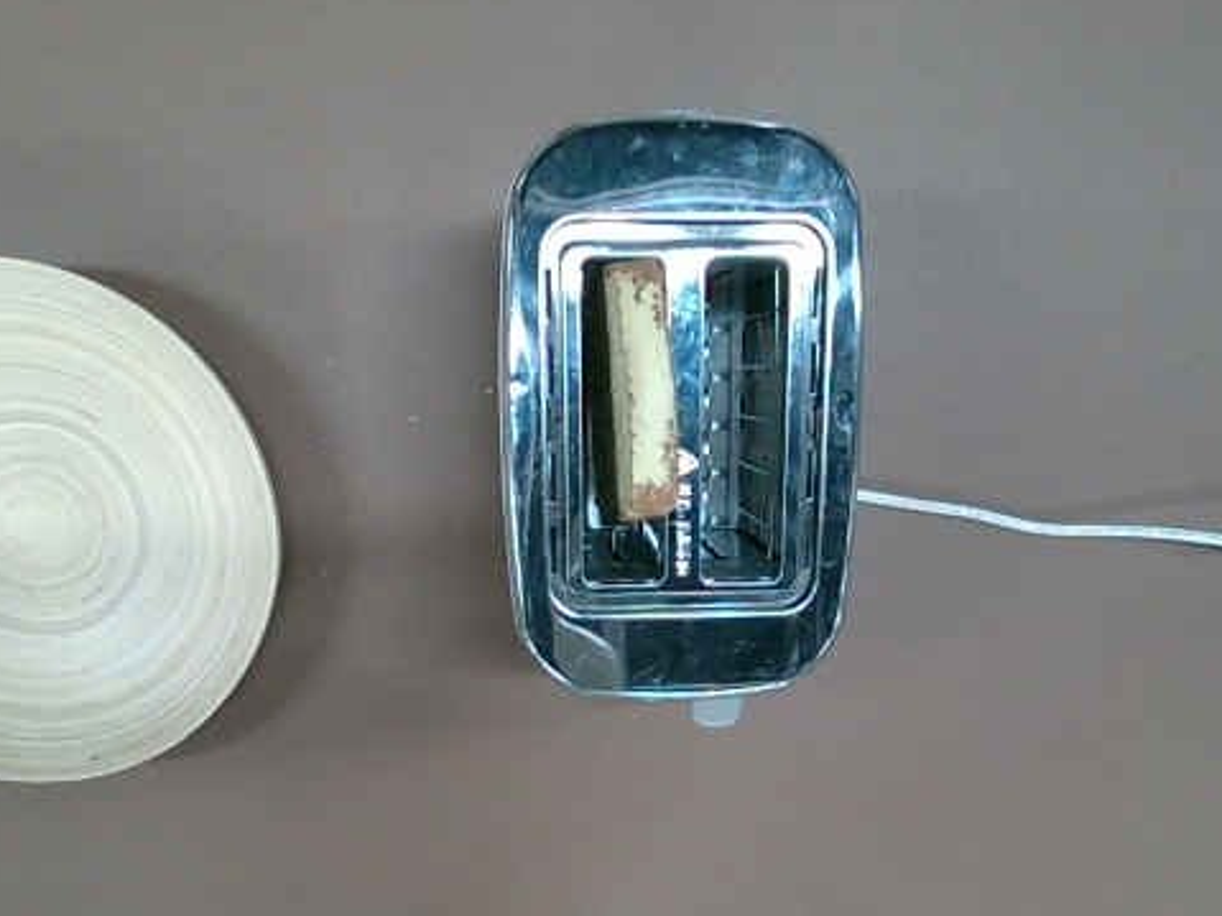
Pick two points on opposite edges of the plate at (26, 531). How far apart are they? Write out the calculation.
Real span ≈ 29.7 cm
Edge pixels: (28, 264), (28, 779)
Apparent span = 779 - 264 = 515 px
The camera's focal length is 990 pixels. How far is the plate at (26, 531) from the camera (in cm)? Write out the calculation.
Depth = focal length · real span / apparent span = 990 · 29.7 / 515 = 57.1 cm
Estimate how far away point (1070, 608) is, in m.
0.634
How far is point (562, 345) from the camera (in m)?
0.411
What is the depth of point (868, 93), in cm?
56.2
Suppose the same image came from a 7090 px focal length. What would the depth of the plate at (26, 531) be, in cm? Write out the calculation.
Depth = focal length · real span / apparent span = 7090 · 29.7 / 515 = 408.9 cm
